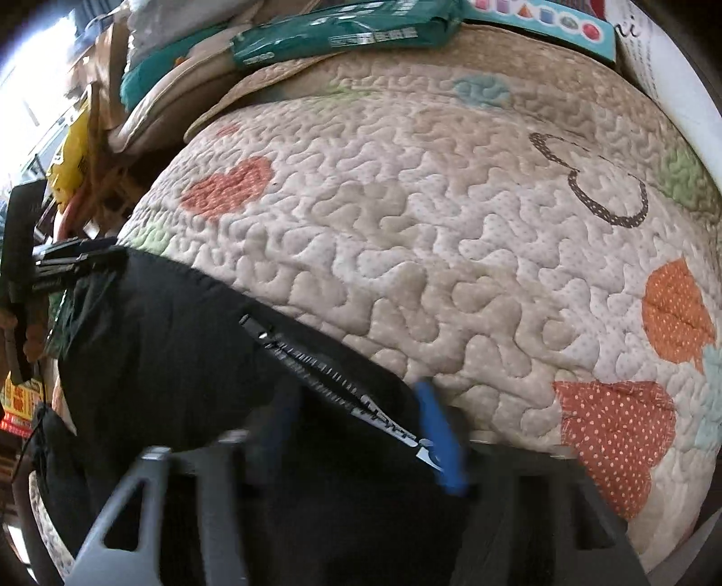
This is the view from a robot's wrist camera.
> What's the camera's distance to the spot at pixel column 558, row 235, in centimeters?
Around 12.3 cm.
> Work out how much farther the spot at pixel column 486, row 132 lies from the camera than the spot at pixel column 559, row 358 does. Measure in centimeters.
Roughly 6.7 cm.
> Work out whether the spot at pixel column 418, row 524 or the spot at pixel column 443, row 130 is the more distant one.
It would be the spot at pixel column 443, row 130.
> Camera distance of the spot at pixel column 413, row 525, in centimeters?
It's 8.7 cm away.
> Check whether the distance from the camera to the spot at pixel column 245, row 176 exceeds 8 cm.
Yes
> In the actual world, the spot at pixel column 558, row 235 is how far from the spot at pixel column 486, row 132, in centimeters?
Estimated: 10.9 cm.
